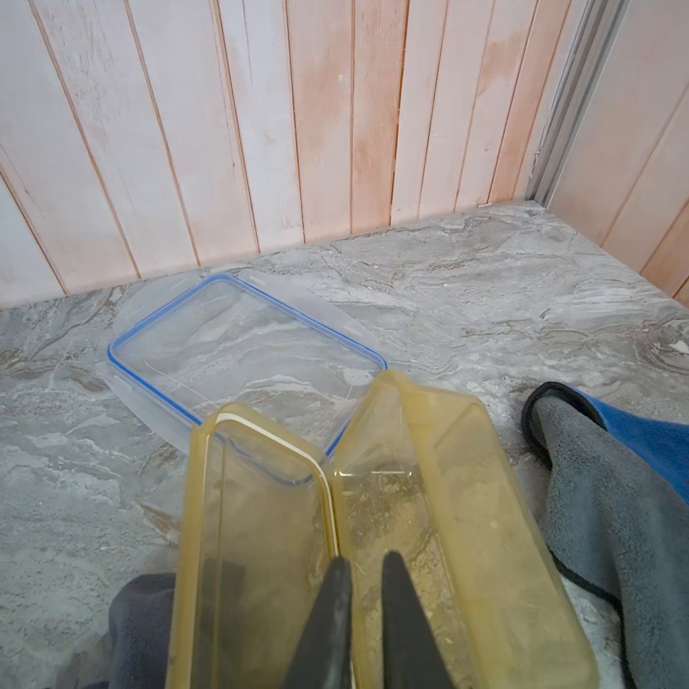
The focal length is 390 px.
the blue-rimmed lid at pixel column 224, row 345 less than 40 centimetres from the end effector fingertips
Yes.

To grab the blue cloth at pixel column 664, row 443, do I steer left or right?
right

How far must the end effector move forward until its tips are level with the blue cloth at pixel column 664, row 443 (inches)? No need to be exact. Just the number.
7

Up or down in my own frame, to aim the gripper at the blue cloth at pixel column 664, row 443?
down

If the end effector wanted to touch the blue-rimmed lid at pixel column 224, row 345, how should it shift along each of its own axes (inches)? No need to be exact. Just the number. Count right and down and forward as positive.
-6, 3, 11

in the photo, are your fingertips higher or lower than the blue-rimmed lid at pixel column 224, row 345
Lower.

